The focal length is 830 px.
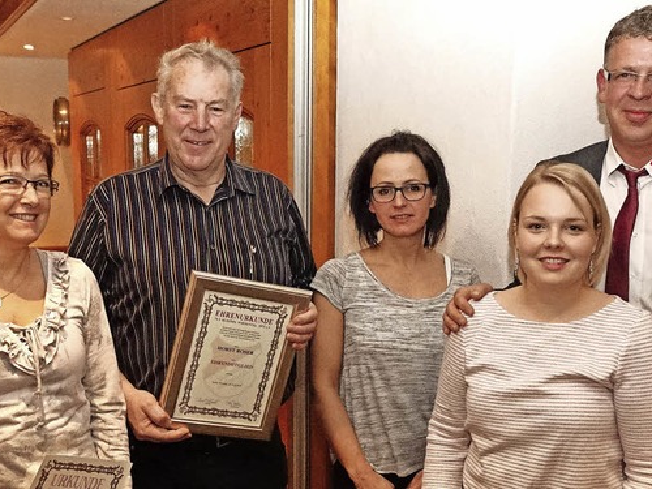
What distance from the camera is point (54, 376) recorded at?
60.1 inches

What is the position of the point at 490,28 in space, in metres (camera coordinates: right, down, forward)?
(0.40, -0.53, 2.05)

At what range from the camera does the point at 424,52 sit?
7.52 ft

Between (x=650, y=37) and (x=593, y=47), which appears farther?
(x=593, y=47)

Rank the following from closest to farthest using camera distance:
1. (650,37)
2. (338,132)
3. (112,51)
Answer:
(650,37) → (338,132) → (112,51)

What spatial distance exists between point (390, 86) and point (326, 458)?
1.12 metres

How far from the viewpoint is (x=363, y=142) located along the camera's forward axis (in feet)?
8.45

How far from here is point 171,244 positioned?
72.1 inches

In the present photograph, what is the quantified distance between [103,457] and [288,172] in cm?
137

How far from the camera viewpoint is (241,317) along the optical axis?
1.75 m

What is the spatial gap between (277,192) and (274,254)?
0.55 feet

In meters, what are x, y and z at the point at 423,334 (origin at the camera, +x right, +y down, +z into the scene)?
(0.21, 0.19, 1.79)

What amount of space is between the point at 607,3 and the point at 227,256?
1.15 meters

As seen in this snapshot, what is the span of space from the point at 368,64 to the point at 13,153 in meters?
1.28

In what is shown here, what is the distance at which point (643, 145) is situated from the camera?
1822 mm

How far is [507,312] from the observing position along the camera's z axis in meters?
1.56

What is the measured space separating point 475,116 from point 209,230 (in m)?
0.75

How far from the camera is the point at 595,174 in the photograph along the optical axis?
1861 mm

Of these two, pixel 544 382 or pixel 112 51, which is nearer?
pixel 544 382

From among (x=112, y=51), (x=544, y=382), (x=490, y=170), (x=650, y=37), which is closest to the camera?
(x=544, y=382)

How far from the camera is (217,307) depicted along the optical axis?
172cm

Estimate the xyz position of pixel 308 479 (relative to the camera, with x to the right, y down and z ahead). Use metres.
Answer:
(-0.05, 0.71, 2.52)

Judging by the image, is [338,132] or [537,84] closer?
[537,84]
